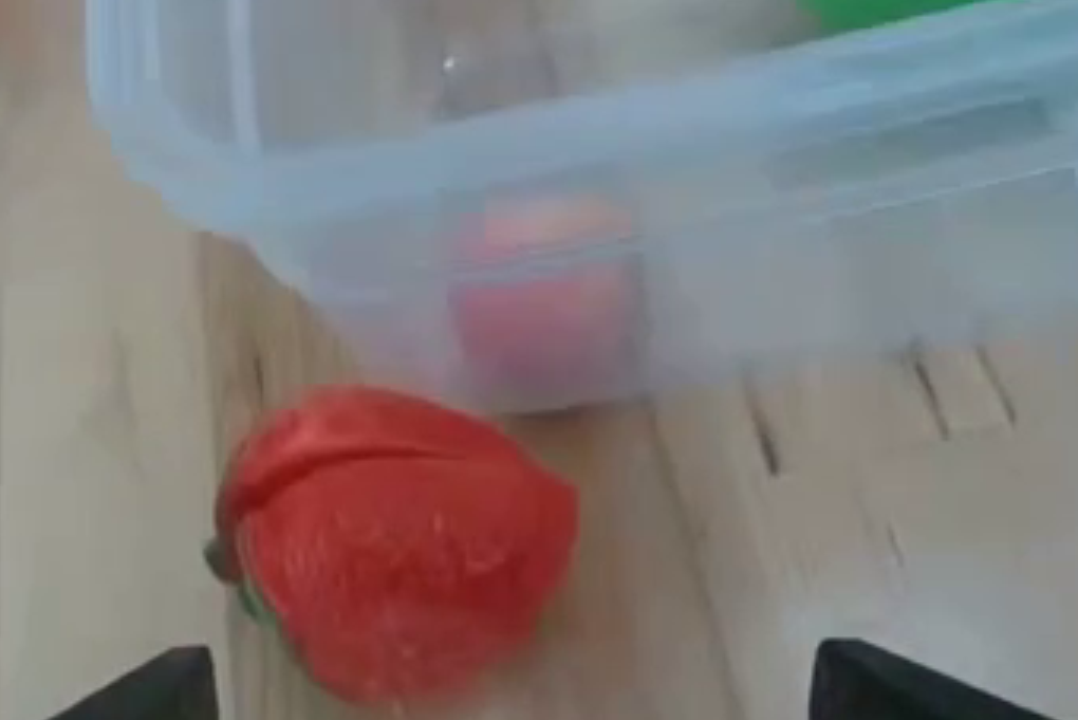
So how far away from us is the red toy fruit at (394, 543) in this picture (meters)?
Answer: 0.133 meters
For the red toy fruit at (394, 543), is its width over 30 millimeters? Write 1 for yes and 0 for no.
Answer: 1
